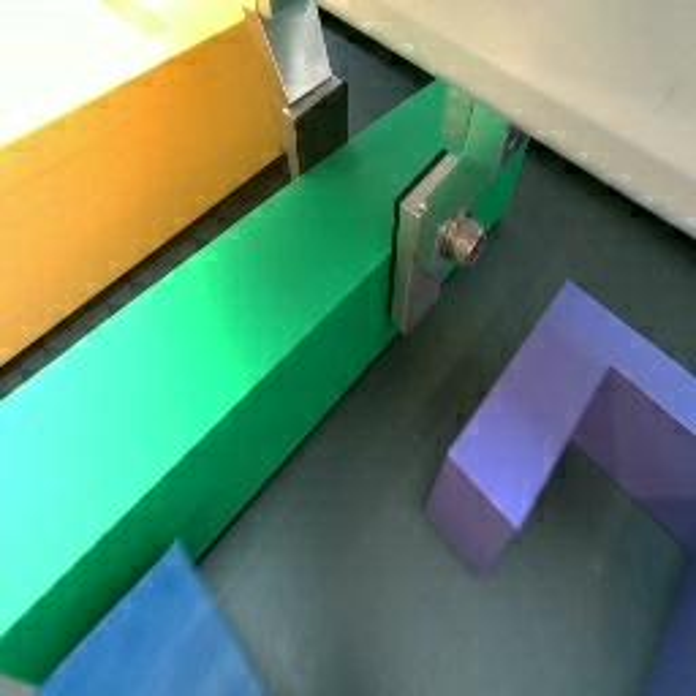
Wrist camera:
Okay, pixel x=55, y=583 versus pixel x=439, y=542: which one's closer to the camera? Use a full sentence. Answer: Depth-wise, of pixel x=55, y=583 and pixel x=439, y=542, the nearer is pixel x=55, y=583.
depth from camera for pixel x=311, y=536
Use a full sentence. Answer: Pixel x=311, y=536 has a depth from the camera of 0.122 meters.
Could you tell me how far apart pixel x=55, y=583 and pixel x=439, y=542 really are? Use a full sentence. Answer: The estimated distance from pixel x=439, y=542 to pixel x=55, y=583 is 0.095 meters.
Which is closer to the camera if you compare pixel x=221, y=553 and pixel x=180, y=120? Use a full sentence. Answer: Out of pixel x=221, y=553 and pixel x=180, y=120, closest to the camera is pixel x=221, y=553.
